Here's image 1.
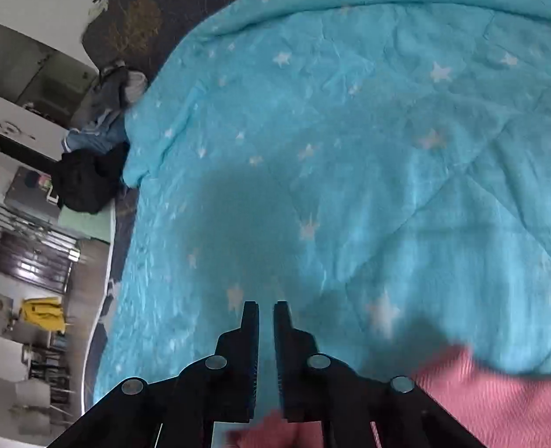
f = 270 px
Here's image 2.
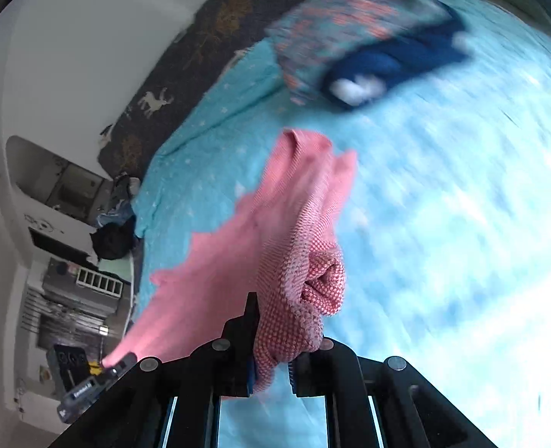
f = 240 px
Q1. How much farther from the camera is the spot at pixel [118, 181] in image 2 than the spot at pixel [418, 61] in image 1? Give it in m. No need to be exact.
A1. 0.94

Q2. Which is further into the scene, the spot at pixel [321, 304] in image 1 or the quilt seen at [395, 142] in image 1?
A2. quilt seen at [395, 142] in image 1

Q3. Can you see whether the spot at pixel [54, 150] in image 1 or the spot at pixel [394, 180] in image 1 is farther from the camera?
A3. spot at pixel [54, 150] in image 1

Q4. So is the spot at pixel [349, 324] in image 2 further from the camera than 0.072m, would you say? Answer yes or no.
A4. Yes.

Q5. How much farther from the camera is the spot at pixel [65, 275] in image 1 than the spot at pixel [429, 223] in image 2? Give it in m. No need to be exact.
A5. 3.15

